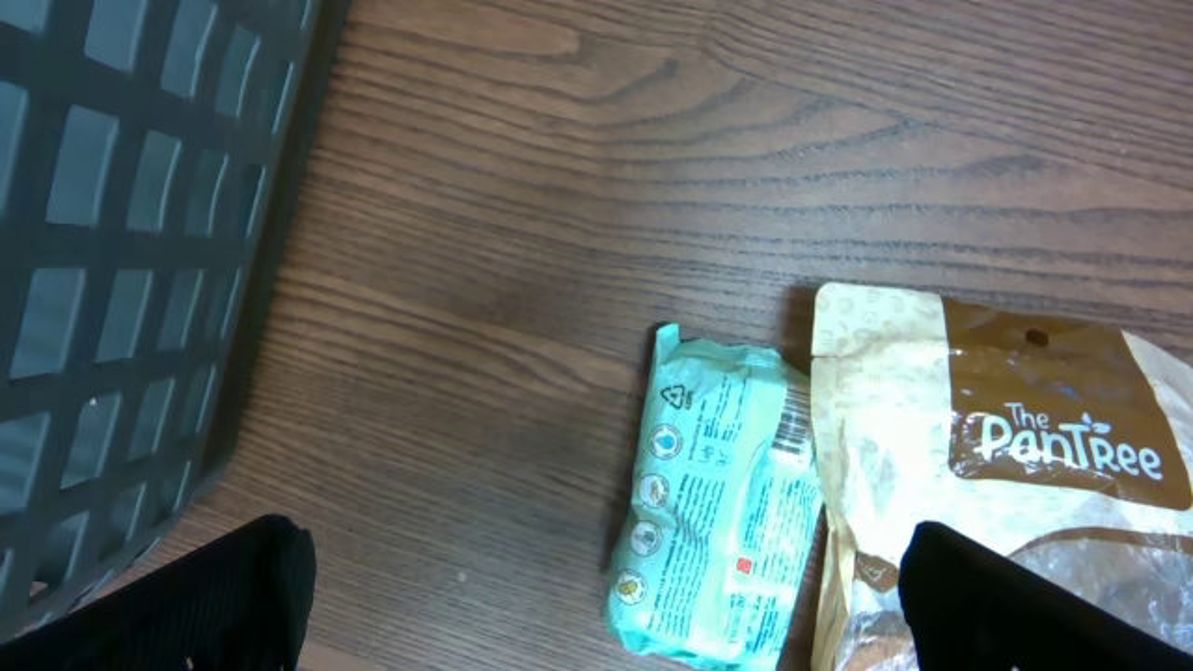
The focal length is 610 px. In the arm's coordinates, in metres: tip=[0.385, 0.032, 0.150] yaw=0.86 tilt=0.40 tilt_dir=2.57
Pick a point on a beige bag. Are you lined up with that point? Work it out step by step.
Beige bag: at (1003, 420)
Going straight down, the gripper lands at: (618, 396)
Gap right in the image ≈ 0.129 m
Gap up in the image ≈ 0.002 m
Image right, in the arm's axes = (cos(yaw), sin(yaw)) = (cos(0.86), sin(0.86)) = (0.652, 0.758)
Image up, in the arm's axes = (-sin(yaw), cos(yaw)) = (-0.758, 0.652)
Move = gap right × image right + gap up × image up = 0.129 × (0.652, 0.758) + 0.002 × (-0.758, 0.652) = (0.083, 0.099) m
New position = tip + move = (0.385, 0.032) + (0.083, 0.099) = (0.468, 0.131) m
Length of the move = √(0.083² + 0.099²) = 0.129 m
Lined up (within 0.02 m)? 0.129 ≥ 0.02, so no
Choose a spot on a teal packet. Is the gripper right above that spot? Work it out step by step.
Teal packet: at (714, 543)
Going straight down, the gripper lands at: (618, 396)
Gap right in the image ≈ 0.037 m
Gap up in the image ≈ -0.050 m
Image right, in the arm's axes = (cos(yaw), sin(yaw)) = (cos(0.86), sin(0.86)) = (0.652, 0.758)
Image up, in the arm's axes = (-sin(yaw), cos(yaw)) = (-0.758, 0.652)
Move = gap right × image right + gap up × image up = 0.037 × (0.652, 0.758) + (-0.050) × (-0.758, 0.652) = (0.062, -0.005) m
New position = tip + move = (0.385, 0.032) + (0.062, -0.005) = (0.447, 0.027) m
Length of the move = √(0.062² + (-0.005)²) = 0.062 m
Lined up (within 0.02 m)? 0.062 ≥ 0.02, so no
